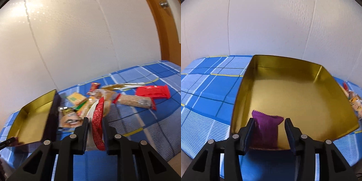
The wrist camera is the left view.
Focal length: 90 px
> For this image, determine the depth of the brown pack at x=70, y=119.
20.3 cm from the camera.
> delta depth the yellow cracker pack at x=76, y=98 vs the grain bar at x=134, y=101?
11.5 cm, approximately.
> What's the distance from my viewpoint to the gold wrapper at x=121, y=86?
Somewhere near 29.1 cm.
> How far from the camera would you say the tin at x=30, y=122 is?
It's roughly 31.6 cm from the lens.
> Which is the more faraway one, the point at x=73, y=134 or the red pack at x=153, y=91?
The red pack at x=153, y=91 lies farther out.
